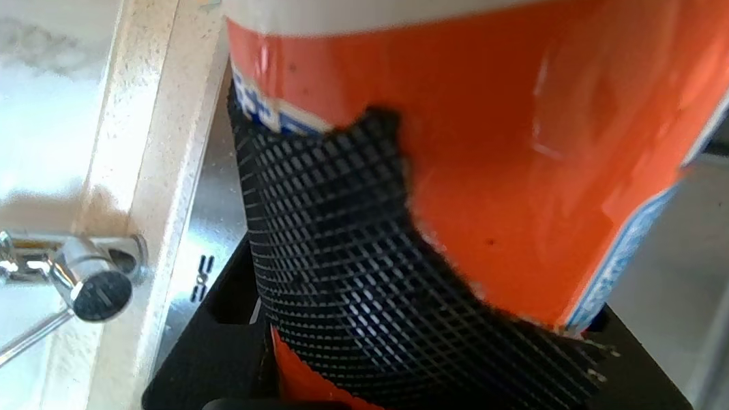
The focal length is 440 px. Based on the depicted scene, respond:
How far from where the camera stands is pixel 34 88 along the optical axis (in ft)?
1.22

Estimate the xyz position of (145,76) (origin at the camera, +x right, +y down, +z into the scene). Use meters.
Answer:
(-0.215, -0.126, 0.432)

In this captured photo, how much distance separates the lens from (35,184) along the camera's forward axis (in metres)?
0.39

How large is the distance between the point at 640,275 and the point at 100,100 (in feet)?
1.63

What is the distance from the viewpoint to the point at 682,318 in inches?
13.41

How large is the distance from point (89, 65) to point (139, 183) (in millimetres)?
117

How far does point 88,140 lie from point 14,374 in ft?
0.79

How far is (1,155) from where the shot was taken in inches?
14.44

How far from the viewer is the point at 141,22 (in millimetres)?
418

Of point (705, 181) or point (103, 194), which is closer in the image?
point (705, 181)

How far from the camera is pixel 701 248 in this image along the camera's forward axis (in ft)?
1.11

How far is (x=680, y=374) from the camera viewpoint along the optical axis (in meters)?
0.34

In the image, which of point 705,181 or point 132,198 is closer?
point 705,181

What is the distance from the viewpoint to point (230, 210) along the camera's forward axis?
0.44 meters

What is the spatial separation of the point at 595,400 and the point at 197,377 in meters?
0.07

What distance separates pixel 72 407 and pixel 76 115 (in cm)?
31.3

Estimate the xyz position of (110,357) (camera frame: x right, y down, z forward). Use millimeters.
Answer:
(-265, 159, 451)

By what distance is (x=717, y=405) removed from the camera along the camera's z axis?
32.4 centimetres

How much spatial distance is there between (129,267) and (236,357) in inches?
14.90

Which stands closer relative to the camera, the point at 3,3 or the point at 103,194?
the point at 3,3

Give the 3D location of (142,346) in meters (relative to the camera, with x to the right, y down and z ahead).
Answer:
(-0.212, 0.136, 0.417)
